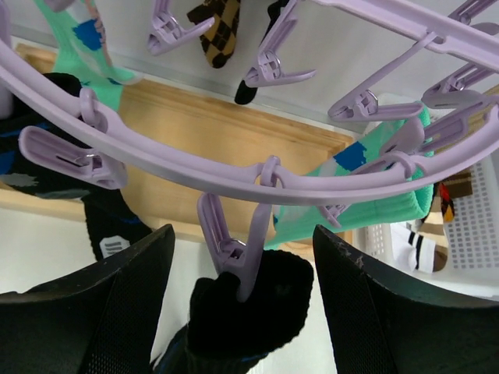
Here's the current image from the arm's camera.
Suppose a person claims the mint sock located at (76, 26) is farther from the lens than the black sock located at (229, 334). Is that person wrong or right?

right

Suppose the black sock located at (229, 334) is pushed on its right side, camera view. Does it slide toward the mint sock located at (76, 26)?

yes

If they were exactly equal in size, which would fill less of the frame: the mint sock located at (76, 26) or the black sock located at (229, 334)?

the mint sock

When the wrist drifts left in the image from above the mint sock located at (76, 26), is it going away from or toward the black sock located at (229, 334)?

away from

